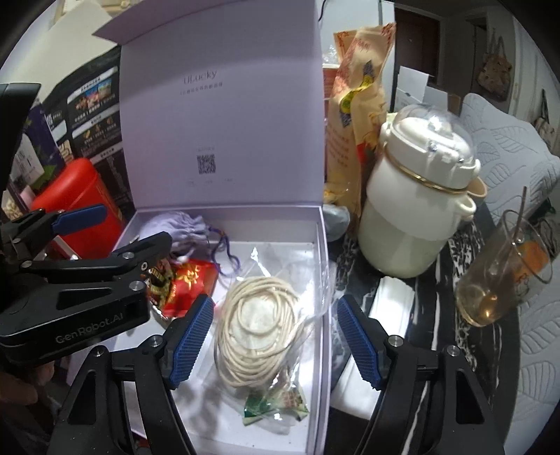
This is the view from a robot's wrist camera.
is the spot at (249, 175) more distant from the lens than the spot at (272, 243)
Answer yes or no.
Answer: no
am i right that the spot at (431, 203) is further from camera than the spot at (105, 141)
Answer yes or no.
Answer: no
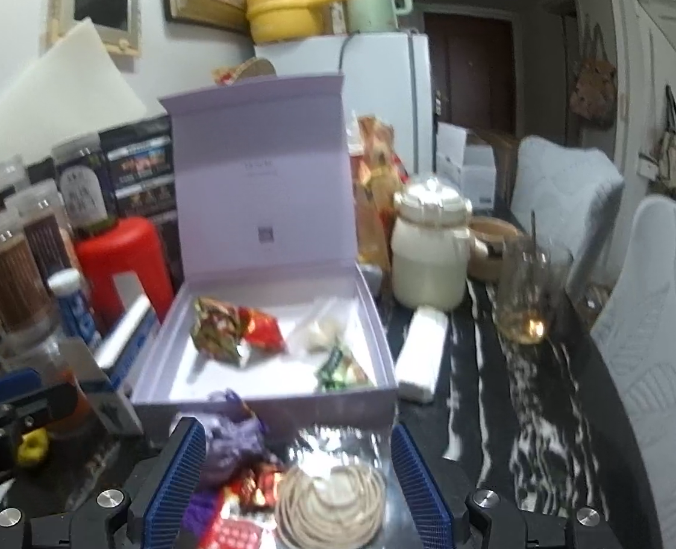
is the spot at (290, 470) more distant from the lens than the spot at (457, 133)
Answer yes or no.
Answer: no
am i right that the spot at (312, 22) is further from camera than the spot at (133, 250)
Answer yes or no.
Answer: yes
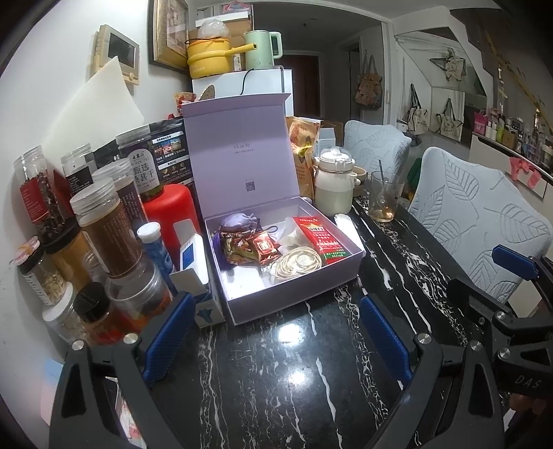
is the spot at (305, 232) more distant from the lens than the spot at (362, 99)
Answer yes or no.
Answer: no
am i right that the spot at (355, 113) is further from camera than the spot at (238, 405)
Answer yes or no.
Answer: yes
